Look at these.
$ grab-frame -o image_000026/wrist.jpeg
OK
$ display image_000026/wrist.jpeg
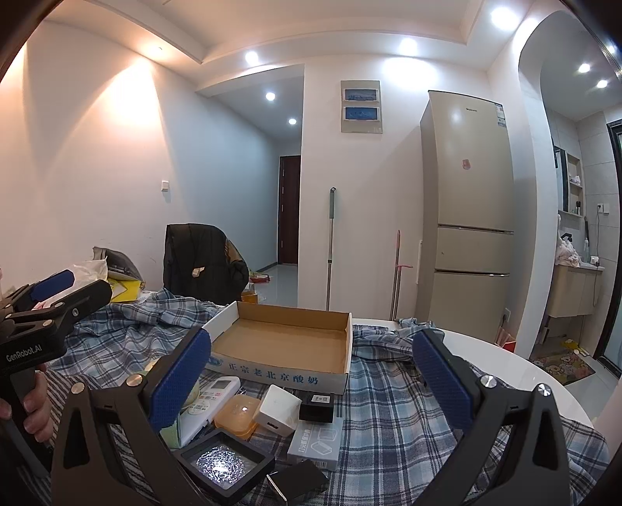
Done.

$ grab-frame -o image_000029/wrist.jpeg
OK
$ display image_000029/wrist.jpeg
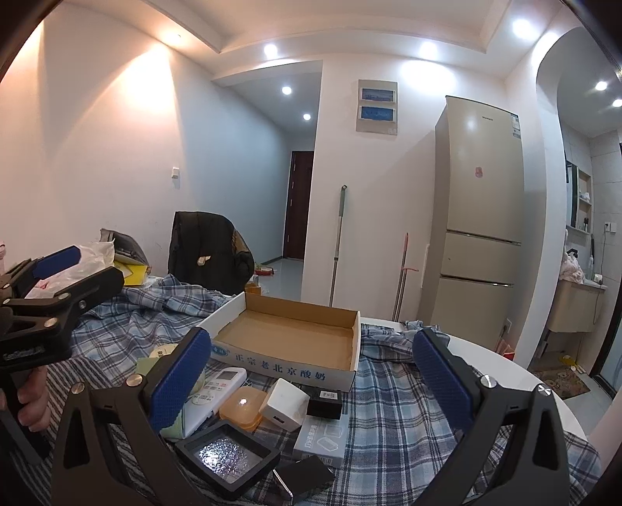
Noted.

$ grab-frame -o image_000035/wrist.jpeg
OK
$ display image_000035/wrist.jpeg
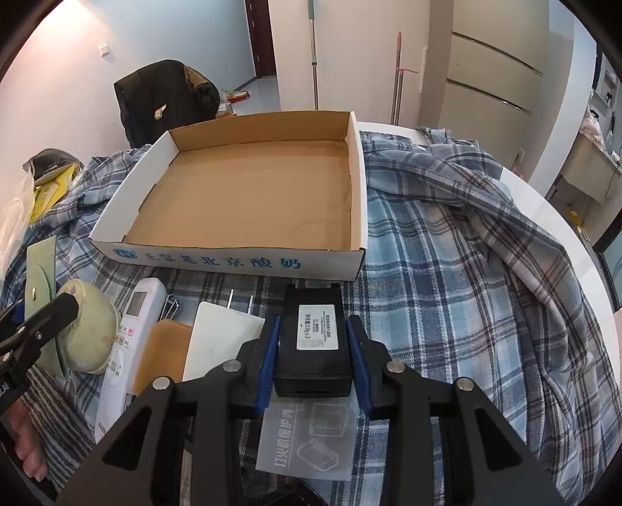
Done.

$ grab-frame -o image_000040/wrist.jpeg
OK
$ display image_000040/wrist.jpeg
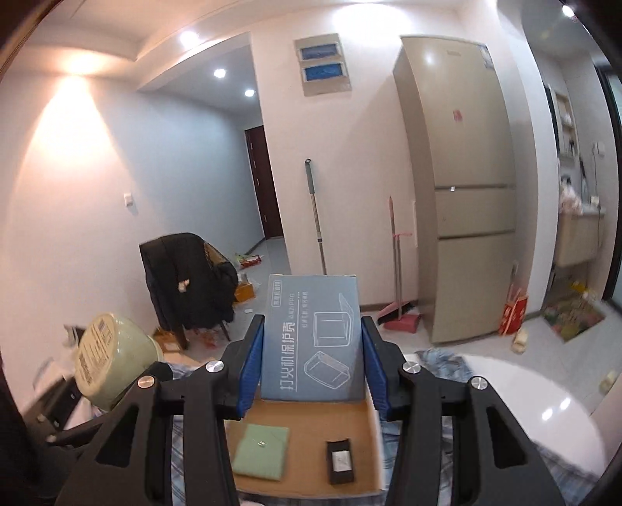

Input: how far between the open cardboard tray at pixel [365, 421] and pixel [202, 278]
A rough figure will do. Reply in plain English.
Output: About 4 feet.
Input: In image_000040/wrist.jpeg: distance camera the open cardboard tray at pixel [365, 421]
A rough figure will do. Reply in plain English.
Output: That's 1 foot.
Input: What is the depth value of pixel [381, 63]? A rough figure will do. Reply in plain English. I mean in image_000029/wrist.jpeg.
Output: Somewhere near 5 feet.
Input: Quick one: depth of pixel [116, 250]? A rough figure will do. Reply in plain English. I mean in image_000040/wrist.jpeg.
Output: Maybe 5 feet.
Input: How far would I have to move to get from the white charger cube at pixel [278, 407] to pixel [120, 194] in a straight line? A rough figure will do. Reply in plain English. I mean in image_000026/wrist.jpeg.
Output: ~6 feet
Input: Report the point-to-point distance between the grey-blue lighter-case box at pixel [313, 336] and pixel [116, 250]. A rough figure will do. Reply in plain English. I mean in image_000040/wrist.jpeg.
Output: I'd say 7 feet.
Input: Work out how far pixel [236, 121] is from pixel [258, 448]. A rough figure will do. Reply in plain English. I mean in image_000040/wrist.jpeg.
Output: roughly 15 feet
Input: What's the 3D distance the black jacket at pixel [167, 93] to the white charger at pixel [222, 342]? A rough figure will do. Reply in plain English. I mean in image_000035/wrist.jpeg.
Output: ~5 feet
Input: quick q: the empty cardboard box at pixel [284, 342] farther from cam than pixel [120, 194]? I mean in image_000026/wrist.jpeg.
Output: no
